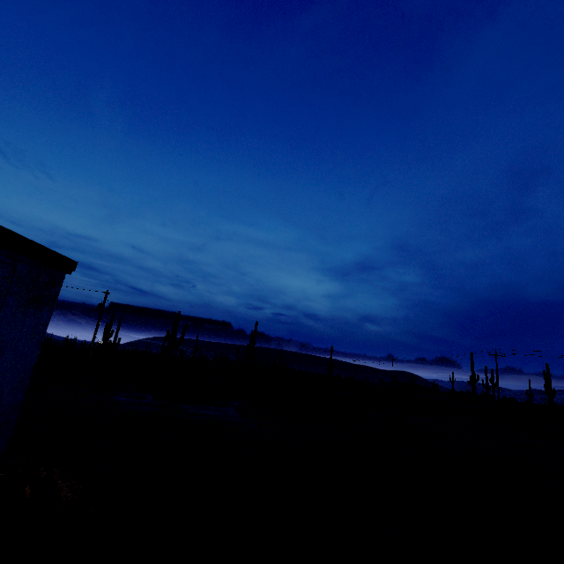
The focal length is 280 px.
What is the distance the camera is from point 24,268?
4.38 m

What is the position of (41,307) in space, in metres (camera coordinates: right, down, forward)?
(-4.07, 0.44, 4.78)

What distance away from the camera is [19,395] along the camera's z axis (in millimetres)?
4566

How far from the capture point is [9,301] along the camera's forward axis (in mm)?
4203

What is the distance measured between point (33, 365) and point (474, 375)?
80.8 meters

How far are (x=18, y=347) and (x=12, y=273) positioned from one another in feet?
3.92

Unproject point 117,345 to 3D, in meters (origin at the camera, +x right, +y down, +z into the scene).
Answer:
(-22.49, 8.74, 38.59)

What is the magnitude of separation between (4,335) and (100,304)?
2697 centimetres

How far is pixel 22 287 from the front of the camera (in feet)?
14.4

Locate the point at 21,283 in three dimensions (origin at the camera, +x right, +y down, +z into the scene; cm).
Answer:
(-403, 2, 436)

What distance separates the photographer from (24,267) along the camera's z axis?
4371mm

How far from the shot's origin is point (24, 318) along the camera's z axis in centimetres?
448

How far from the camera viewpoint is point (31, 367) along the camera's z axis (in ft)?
15.5

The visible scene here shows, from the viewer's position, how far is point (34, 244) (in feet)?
14.5

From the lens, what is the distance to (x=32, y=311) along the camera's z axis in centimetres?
461
